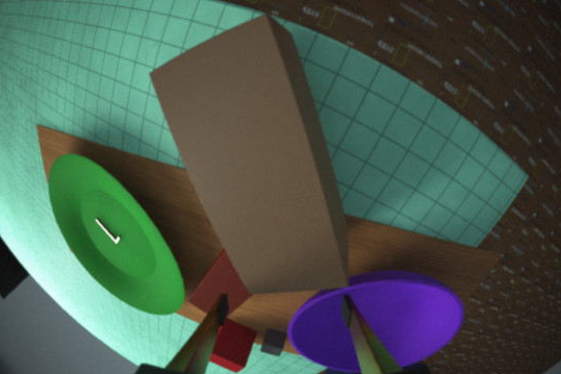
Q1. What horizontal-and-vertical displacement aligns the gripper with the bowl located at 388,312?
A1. Right by 3.8 in and down by 1.6 in.

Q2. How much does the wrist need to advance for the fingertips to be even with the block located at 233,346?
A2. 2.2 in.

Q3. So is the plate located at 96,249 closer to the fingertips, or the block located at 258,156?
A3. The block.

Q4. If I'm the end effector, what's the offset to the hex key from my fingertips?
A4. Left by 7.8 in, up by 0.7 in and forward by 2.8 in.

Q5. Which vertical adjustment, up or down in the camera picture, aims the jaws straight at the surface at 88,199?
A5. Up.

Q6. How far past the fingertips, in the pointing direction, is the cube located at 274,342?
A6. 2.3 in.

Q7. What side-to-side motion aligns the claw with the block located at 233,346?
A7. Left by 2.1 in.

